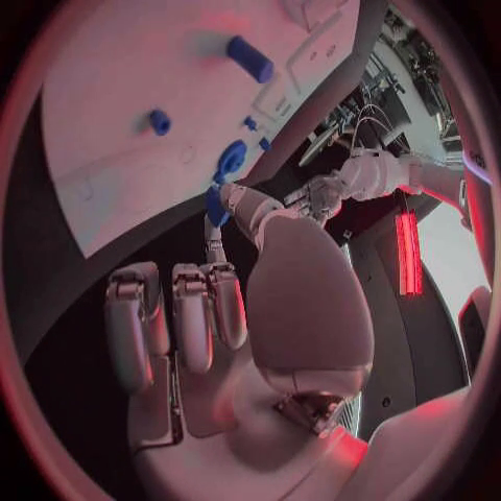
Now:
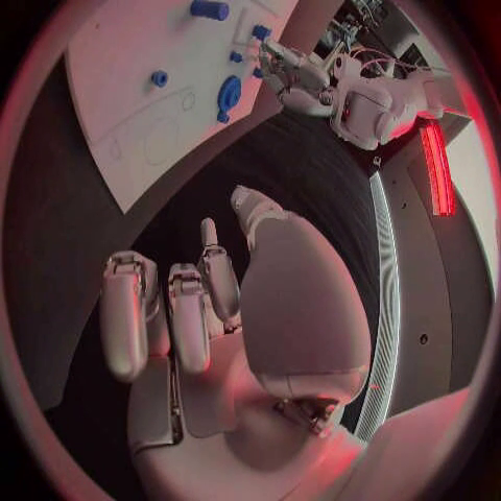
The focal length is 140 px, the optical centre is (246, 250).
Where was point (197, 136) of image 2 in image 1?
[188, 191]
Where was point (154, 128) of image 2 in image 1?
[141, 174]
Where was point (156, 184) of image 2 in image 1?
[130, 230]
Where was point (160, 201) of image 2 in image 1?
[132, 248]
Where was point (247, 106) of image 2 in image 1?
[244, 174]
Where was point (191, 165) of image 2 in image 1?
[174, 217]
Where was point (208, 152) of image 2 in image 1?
[194, 207]
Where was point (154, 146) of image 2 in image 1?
[137, 193]
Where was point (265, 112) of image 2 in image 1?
[258, 178]
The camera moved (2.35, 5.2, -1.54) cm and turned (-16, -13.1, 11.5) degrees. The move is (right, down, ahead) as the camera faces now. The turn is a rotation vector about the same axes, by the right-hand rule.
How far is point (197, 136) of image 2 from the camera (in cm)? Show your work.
Same point in image 1: (188, 191)
Lens distortion: too large to triangulate
Estimated depth ≈ 22.6 cm
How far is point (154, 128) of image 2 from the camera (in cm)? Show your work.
Same point in image 1: (141, 174)
Lens distortion: too large to triangulate
Estimated depth ≈ 13.3 cm
